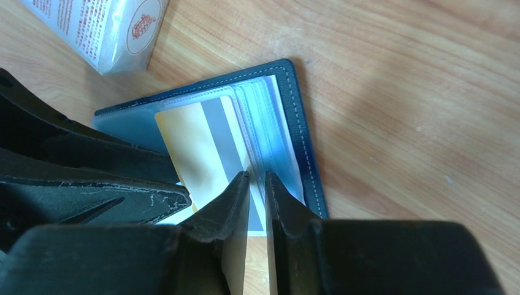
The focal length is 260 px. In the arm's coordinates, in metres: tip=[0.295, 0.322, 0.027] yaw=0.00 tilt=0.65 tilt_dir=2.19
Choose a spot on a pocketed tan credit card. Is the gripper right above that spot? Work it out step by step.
Pocketed tan credit card: pixel (199, 127)
Going straight down, the gripper lands at: (256, 168)
Offset right in the image ≈ -0.029 m
Offset up in the image ≈ 0.026 m
Image right, in the arm's axes = (cos(yaw), sin(yaw)) = (cos(0.00), sin(0.00)) = (1.000, 0.000)
Image up, in the arm's axes = (-sin(yaw), cos(yaw)) = (0.000, 1.000)
Move = offset right * image right + offset up * image up = -0.029 * (1.000, 0.000) + 0.026 * (0.000, 1.000) = (-0.029, 0.026) m
Goal = tip + move = (0.295, 0.322) + (-0.029, 0.026) = (0.266, 0.348) m
Distance to move = sqrt((-0.029)^2 + 0.026^2) = 0.039 m
Lined up (within 0.02 m)? 0.039 >= 0.02, so no
